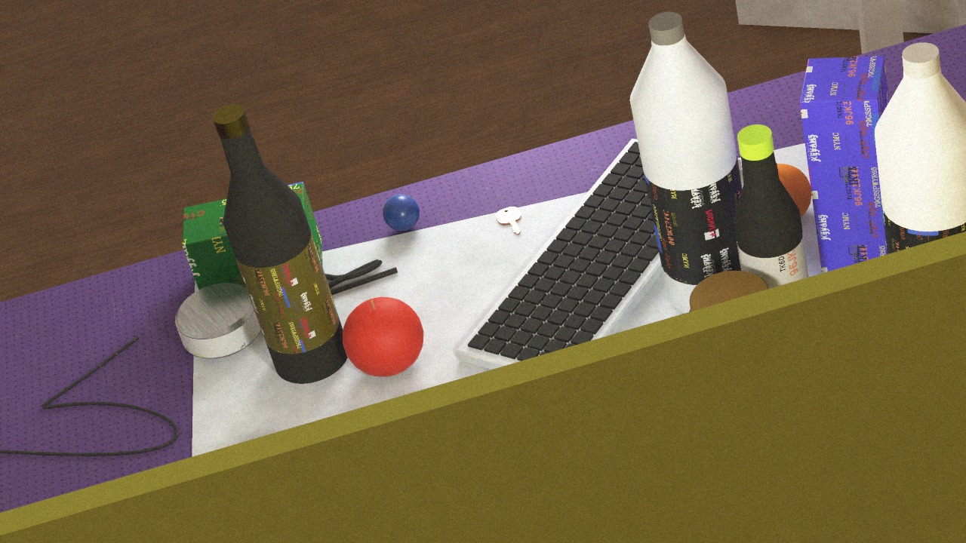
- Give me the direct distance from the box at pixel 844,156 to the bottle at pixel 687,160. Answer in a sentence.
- Taking depth into account, the box at pixel 844,156 and the bottle at pixel 687,160 are 0.15 m apart.
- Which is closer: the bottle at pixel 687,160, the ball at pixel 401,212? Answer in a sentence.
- Of the bottle at pixel 687,160 and the ball at pixel 401,212, nearest the camera position is the bottle.
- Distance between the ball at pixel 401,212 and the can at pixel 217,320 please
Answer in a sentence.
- Between the ball at pixel 401,212 and the can at pixel 217,320, the distance is 0.23 m.
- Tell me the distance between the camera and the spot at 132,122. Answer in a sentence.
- In this image, the depth of the spot at 132,122 is roughly 3.94 m.
